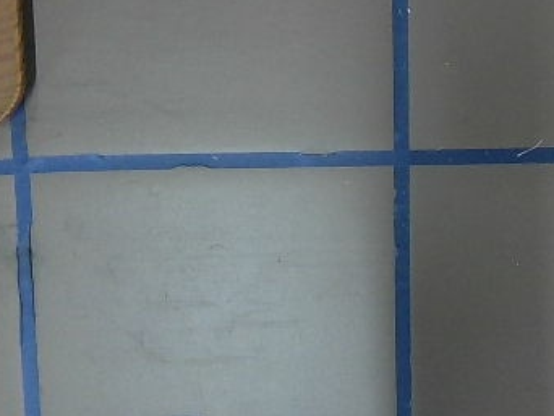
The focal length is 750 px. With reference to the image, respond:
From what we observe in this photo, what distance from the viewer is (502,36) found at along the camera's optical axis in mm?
451

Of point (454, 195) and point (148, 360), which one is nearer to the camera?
point (454, 195)

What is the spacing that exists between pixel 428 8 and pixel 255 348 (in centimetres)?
24.5

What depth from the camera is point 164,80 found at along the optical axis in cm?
48.1

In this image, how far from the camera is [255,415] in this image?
1.653 feet

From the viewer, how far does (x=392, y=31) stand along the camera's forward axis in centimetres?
45.9

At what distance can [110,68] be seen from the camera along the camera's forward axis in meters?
0.485

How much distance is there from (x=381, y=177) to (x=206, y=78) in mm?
127

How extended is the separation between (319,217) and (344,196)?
0.068 ft

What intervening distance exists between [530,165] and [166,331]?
0.844 ft

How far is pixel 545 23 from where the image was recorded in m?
0.446

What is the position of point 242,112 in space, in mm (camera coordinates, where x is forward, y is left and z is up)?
(478, 22, 61)

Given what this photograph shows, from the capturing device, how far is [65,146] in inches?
19.49

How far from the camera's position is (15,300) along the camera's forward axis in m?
0.513

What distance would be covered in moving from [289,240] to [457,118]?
13.3 centimetres

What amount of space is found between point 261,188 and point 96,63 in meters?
0.130

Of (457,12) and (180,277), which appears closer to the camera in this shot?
(457,12)

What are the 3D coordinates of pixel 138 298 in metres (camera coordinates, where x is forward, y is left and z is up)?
(0.503, 0.088, -0.058)

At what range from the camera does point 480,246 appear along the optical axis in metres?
0.471

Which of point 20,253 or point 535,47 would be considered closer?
point 535,47

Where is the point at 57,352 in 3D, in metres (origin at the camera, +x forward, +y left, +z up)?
(0.514, 0.140, -0.093)
